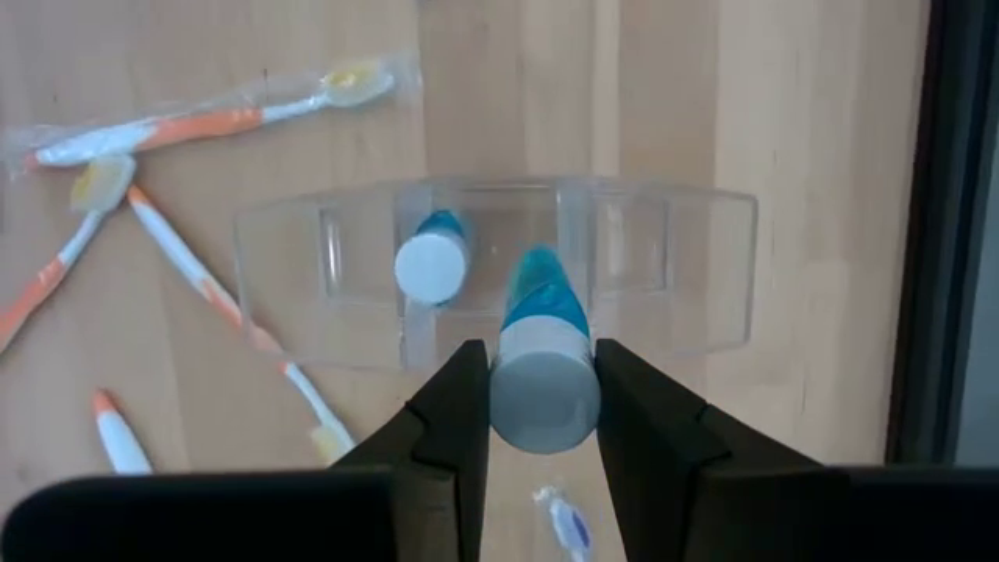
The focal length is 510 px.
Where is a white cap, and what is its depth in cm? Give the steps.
Position in the image: (431, 256)
Opposite edges: (431, 230), (431, 303)
Size in pixels = 303 - 230 = 73 px
True size ≈ 2.3 cm
Depth = focal length * true size / size in pixels = 510 * 2.3 / 73 = 16.1 cm
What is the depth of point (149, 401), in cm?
26.6
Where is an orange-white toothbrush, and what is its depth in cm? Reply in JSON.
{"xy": [105, 180], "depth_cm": 24.1}
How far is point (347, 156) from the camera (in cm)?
24.5
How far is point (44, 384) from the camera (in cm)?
26.5
